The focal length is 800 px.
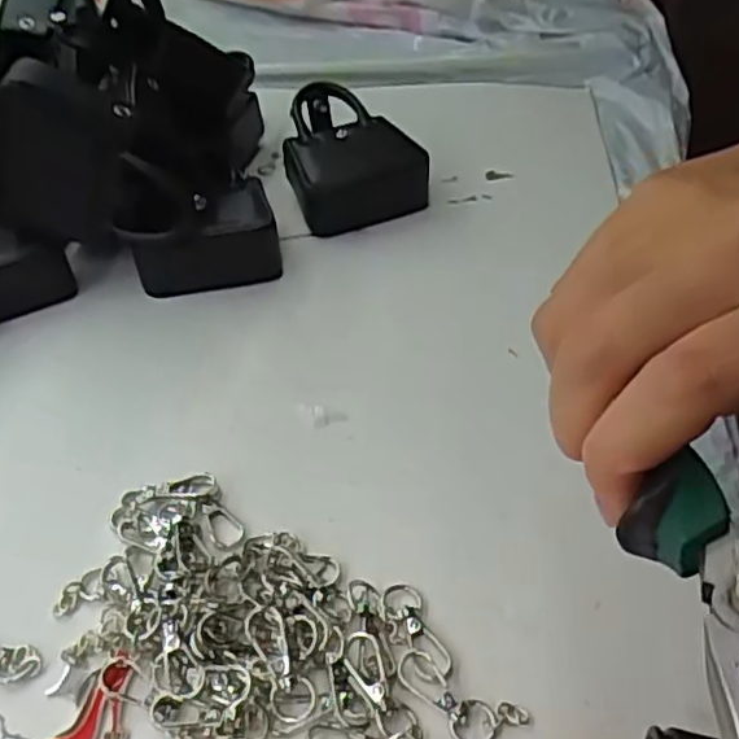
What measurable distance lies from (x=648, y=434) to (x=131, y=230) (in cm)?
31.9

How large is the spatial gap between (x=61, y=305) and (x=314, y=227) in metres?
0.148

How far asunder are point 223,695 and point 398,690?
5.9cm

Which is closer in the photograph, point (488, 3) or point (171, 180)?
point (171, 180)

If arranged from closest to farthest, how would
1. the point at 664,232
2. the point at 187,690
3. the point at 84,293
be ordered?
the point at 664,232 → the point at 187,690 → the point at 84,293

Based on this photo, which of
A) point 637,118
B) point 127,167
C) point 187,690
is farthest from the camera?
point 637,118

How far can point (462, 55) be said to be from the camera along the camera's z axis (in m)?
0.647

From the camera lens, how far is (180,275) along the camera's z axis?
43.7cm

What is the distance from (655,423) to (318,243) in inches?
13.17

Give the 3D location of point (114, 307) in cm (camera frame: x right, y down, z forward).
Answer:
(-13.8, -3.3, 44.3)

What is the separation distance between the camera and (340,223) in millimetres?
481

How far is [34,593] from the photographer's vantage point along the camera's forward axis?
0.304 m

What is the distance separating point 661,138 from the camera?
1.835 ft

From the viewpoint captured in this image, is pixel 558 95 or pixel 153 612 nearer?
pixel 153 612

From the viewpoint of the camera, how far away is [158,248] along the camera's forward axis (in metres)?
0.423

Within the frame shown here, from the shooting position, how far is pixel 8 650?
28.6cm

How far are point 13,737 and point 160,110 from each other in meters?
0.322

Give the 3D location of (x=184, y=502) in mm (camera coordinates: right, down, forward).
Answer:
(-76, 55, 328)

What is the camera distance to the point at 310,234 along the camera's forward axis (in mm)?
485

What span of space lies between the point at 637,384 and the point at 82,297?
1.143 feet

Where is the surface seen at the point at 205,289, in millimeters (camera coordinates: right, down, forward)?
(-90, -43, 446)

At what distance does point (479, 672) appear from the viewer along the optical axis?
0.272m

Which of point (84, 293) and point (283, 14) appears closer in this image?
point (84, 293)
